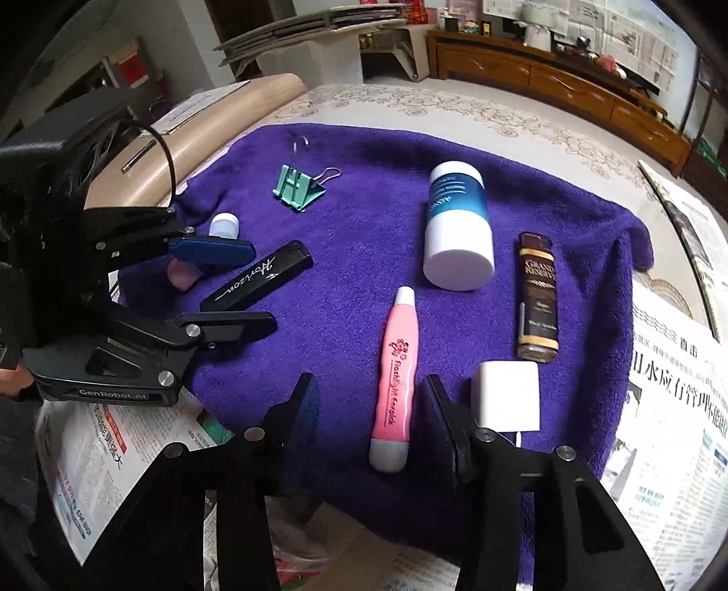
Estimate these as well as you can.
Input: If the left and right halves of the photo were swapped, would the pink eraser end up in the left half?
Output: No.
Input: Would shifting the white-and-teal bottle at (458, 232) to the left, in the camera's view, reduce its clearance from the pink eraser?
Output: Yes.
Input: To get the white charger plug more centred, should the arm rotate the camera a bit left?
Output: No.
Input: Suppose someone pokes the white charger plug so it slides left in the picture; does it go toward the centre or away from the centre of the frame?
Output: Toward the centre.
